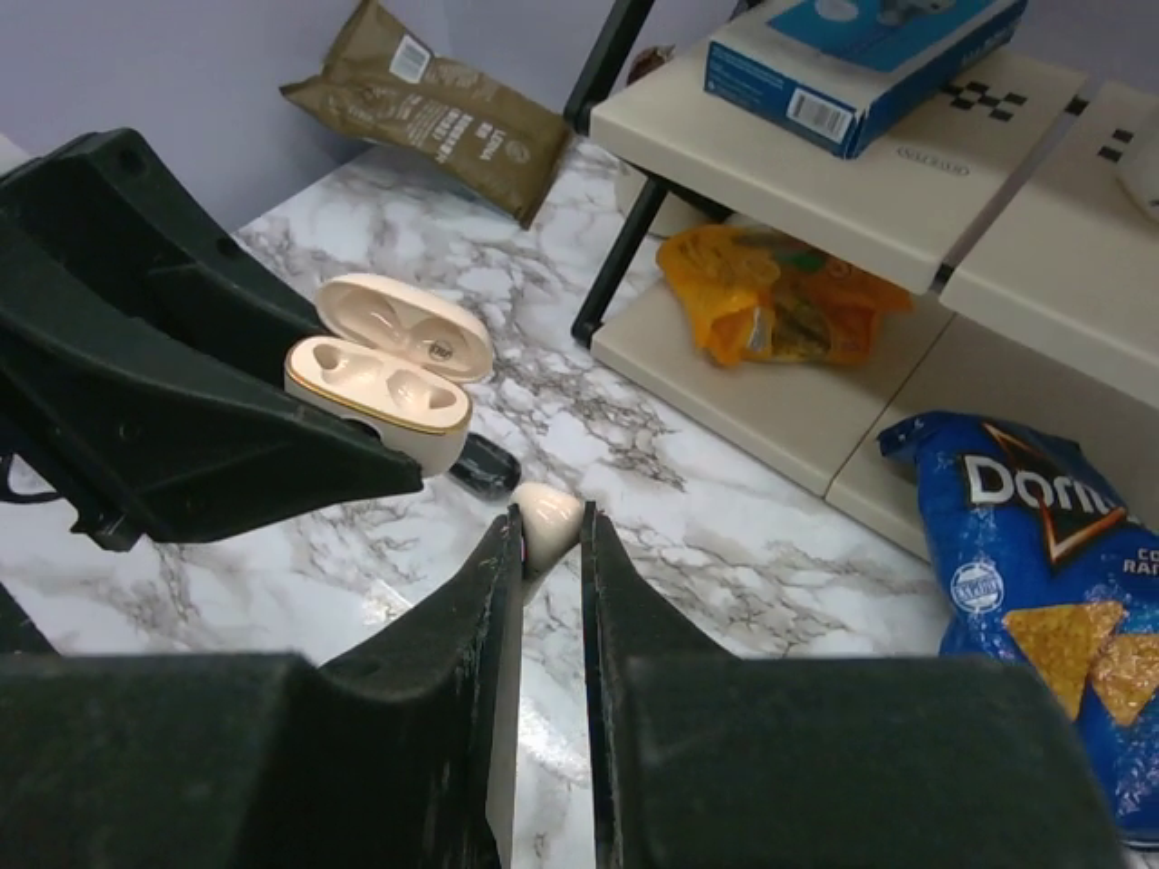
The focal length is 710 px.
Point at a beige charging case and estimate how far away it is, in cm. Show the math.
Location: (388, 372)
Edge pixels: (327, 335), (472, 405)
Apparent size = sqrt((472 - 327)**2 + (405 - 335)**2) = 161 px
True size ~ 4.7 cm
Distance from the camera = focal length * true size / apparent size = 710 * 4.7 / 161 = 20.7 cm
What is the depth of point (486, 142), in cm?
73.0
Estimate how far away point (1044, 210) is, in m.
0.386
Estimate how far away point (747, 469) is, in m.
0.564
